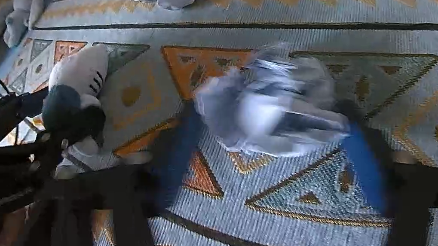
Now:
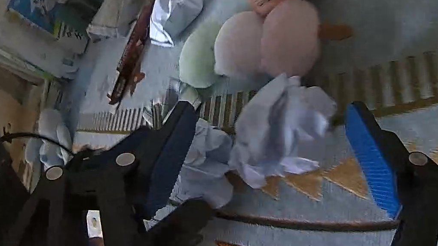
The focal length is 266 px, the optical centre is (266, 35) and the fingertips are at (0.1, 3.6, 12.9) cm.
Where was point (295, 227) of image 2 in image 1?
[234, 27]
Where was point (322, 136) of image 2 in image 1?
out of view
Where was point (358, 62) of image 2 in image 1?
out of view
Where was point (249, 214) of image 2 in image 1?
[199, 22]
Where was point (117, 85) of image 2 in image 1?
out of view
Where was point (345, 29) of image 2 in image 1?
out of view
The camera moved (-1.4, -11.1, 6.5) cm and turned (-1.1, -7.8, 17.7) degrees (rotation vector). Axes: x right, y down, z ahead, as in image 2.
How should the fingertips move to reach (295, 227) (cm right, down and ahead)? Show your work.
Match in image 1: (234, 27)
Lens distortion: too large to triangulate
Depth by eye ~ 11.7 cm
Right of the camera ~ 1.6 cm
Down from the camera ~ 10.5 cm
From the fingertips = (right, down, depth) - fingertips = (1.6, 10.5, 11.7) - (0.1, 3.6, 12.9) = (1.5, 6.9, -1.2) cm
Between the fingers? no
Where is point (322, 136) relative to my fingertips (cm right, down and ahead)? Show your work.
Match in image 1: out of view, so can't triangulate
Depth by eye ~ 12.2 cm
Right of the camera ~ 2.8 cm
Down from the camera ~ 5.0 cm
From the fingertips = (right, down, depth) - fingertips = (2.8, 5.0, 12.2) - (0.1, 3.6, 12.9) = (2.7, 1.4, -0.7) cm
Between the fingers? maybe
